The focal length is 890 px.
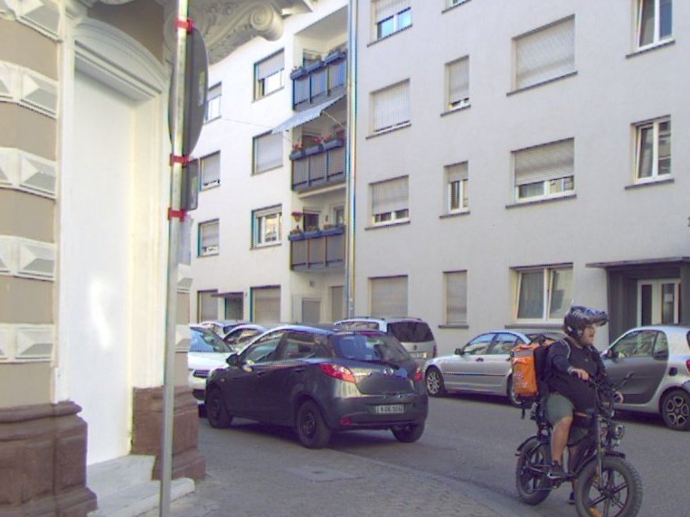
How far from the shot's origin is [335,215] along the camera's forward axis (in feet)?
107

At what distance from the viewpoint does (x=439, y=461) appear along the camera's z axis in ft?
31.4

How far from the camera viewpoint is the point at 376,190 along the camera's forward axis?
89.8ft

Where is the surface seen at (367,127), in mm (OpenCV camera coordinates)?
(717, -3870, 27959)

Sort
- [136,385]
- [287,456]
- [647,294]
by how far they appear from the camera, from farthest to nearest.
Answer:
[647,294] > [287,456] > [136,385]

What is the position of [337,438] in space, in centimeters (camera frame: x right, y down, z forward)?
(-8, 213, 1084)

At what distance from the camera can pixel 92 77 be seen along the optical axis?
739 centimetres

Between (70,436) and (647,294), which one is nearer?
(70,436)

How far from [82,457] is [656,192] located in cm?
1425

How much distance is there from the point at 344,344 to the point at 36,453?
6430 mm

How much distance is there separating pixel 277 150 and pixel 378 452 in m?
23.6

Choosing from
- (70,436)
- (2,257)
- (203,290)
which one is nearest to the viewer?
(2,257)

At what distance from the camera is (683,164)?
17.7 m

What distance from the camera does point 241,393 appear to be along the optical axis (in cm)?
1208

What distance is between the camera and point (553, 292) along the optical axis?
2095cm

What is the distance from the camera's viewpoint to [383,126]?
2667cm

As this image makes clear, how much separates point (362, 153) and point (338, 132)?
1.36 m

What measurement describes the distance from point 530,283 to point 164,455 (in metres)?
15.4

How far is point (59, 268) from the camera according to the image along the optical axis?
6820mm

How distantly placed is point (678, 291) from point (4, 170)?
14.6 m

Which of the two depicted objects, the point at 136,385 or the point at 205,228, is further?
the point at 205,228

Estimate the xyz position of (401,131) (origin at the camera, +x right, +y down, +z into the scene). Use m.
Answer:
(1.66, -3.53, 26.16)

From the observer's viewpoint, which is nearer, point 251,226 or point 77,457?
point 77,457
